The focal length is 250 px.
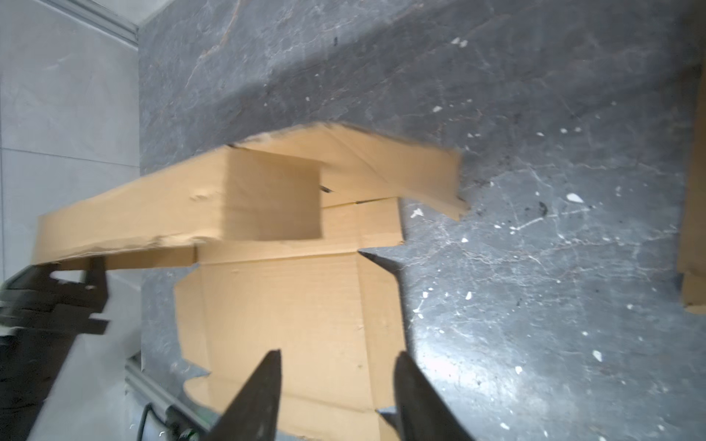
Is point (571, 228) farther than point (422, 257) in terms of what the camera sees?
No

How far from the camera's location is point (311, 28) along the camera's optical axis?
0.966 feet

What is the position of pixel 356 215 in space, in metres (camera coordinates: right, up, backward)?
(0.021, 0.005, -0.266)

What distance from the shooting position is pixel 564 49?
18.0cm

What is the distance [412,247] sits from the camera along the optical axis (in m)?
0.240

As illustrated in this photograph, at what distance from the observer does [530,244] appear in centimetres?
19.3

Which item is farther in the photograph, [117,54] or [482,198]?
[117,54]

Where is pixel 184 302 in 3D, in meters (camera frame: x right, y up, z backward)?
(-0.276, -0.137, -0.449)

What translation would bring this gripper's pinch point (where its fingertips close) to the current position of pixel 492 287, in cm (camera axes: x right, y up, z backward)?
(13.1, -0.1, -11.2)

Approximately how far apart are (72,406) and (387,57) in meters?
0.862

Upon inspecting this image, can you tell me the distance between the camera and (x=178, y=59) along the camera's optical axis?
449mm

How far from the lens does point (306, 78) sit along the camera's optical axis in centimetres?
30.0

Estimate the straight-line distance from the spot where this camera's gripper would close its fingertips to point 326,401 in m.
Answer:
0.242

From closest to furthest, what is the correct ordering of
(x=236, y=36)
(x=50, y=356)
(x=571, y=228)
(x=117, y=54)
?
(x=571, y=228) → (x=50, y=356) → (x=236, y=36) → (x=117, y=54)

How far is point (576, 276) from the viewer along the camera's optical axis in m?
0.180

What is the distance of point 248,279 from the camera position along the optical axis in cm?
35.4

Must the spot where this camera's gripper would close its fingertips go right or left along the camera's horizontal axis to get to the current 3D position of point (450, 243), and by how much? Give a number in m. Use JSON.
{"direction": "right", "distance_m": 0.103}

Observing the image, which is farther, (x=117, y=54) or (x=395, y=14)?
(x=117, y=54)

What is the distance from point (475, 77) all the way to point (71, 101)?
0.743 m

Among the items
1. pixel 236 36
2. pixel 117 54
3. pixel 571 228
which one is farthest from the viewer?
pixel 117 54

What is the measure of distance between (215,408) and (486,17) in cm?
58.8

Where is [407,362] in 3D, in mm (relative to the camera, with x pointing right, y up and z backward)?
(23, -44, -83)

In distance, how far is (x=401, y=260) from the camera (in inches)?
9.64

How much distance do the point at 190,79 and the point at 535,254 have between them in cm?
53.9

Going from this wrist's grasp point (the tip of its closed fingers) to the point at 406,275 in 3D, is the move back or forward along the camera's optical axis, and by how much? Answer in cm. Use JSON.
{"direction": "forward", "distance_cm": 14.8}

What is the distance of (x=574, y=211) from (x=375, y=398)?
0.780ft

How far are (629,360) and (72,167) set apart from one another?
851 millimetres
